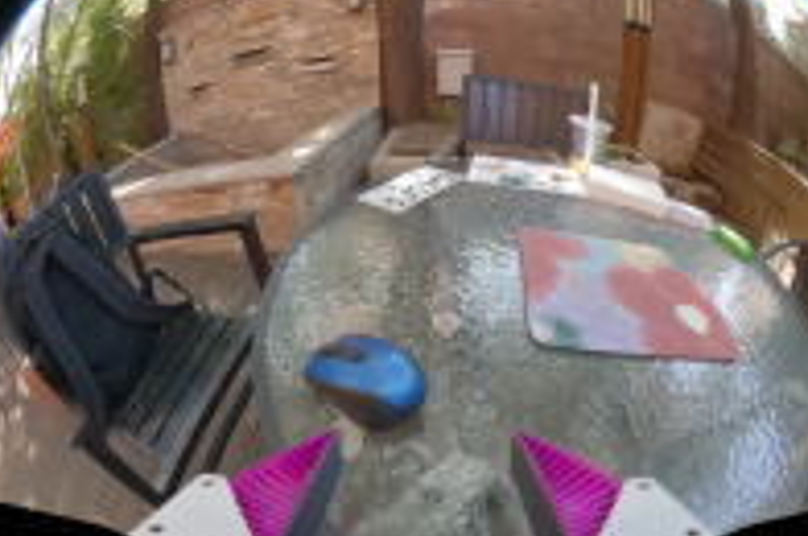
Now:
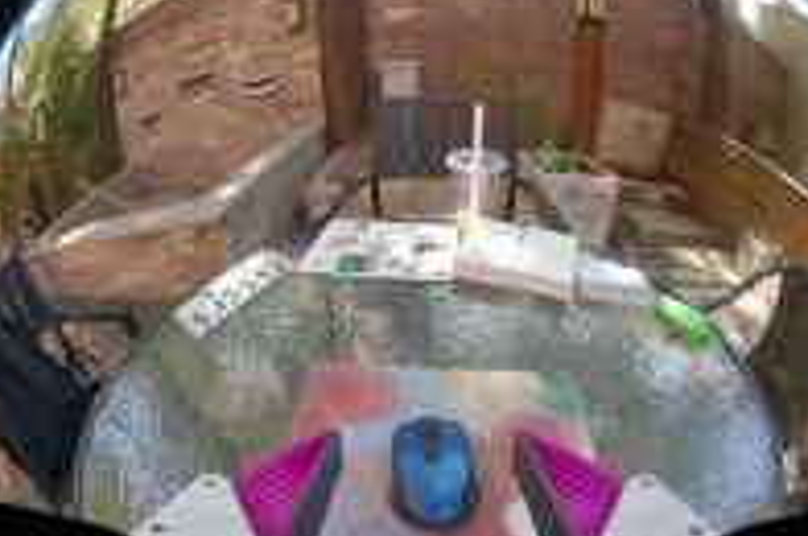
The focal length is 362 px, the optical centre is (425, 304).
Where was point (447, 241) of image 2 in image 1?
[571, 176]
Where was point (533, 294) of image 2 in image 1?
[640, 213]
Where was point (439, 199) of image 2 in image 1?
hidden
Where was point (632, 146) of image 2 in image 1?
[668, 145]
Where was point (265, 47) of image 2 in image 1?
[324, 26]
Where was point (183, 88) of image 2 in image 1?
[237, 60]
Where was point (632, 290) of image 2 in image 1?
[704, 221]
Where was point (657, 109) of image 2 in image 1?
[691, 112]
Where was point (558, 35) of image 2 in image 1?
[603, 36]
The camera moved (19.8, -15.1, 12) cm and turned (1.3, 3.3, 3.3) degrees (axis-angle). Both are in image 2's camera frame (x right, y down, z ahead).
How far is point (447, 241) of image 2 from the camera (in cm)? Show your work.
In image 1: (571, 176)
Lens distortion: too large to triangulate
Depth ≈ 51.9 cm
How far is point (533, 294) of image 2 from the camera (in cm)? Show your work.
In image 1: (640, 213)
Lens distortion: too large to triangulate
Depth ≈ 42.2 cm
